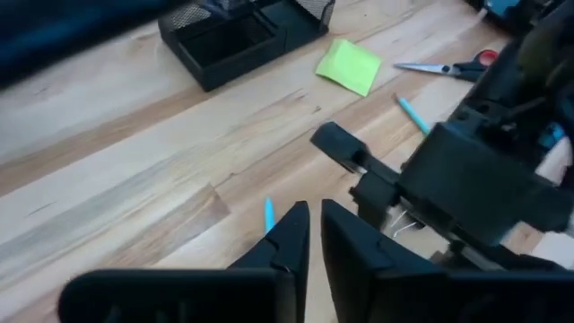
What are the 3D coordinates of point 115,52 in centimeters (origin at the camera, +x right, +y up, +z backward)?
(-21.3, 13.7, -35.2)

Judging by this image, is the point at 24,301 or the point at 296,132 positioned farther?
the point at 296,132

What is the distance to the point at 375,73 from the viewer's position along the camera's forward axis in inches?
15.84

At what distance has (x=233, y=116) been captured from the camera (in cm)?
33.6

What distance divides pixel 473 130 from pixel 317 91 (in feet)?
0.759

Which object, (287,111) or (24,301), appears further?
(287,111)

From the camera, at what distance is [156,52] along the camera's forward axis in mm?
362

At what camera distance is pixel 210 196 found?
0.289 meters

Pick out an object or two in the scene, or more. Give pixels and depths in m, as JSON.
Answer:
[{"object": "black organizer", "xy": [242, 32], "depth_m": 0.374}]

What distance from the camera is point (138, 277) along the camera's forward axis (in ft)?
0.114

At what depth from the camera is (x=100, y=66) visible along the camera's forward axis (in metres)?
0.339

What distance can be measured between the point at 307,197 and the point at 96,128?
0.766ft

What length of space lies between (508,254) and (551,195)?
0.077 m

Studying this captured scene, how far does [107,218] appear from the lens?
265mm

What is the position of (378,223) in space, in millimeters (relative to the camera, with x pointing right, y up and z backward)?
(57, -38, -183)

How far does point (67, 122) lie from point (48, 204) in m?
0.090

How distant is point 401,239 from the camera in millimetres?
297

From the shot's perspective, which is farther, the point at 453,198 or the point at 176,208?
the point at 176,208
